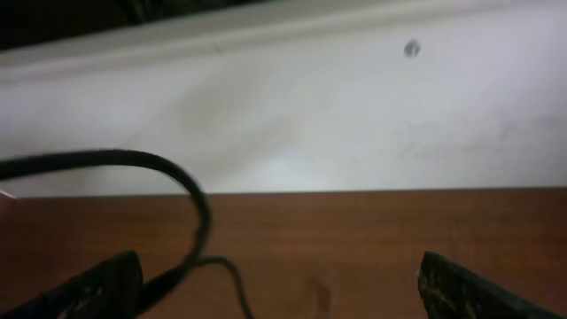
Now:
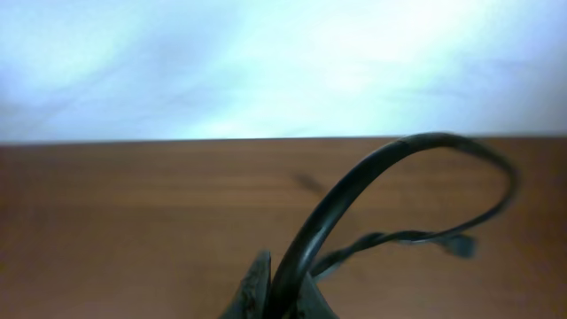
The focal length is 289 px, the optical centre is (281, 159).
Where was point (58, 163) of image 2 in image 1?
[125, 211]
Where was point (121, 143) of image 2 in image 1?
[180, 194]
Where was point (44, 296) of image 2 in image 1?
out of view
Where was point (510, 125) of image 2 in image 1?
out of view
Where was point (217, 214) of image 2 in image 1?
[266, 266]
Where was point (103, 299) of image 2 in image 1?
out of view
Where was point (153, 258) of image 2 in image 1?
[205, 307]
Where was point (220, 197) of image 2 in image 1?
[269, 248]
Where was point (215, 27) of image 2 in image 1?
[274, 99]
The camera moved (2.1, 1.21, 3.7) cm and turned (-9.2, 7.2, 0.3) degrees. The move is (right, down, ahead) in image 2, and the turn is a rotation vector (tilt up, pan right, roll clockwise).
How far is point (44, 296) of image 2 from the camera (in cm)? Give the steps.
Same point in image 1: out of view, so can't triangulate
Depth by eye: about 50.9 cm
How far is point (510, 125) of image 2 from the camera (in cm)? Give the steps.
Same point in image 1: out of view, so can't triangulate
Depth by eye: about 52.6 cm
